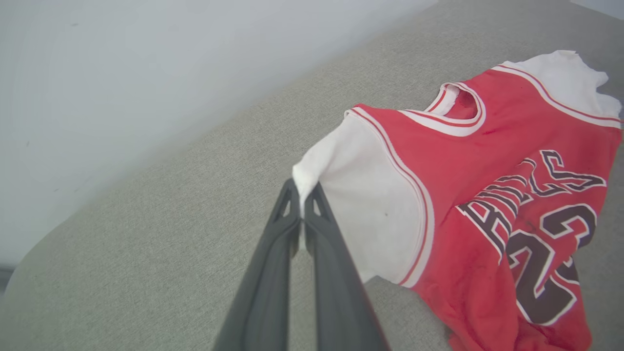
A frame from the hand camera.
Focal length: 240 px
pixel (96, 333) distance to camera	241 mm.
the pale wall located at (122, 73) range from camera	402 mm.
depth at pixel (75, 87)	377 mm.
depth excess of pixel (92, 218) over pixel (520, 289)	162 mm.
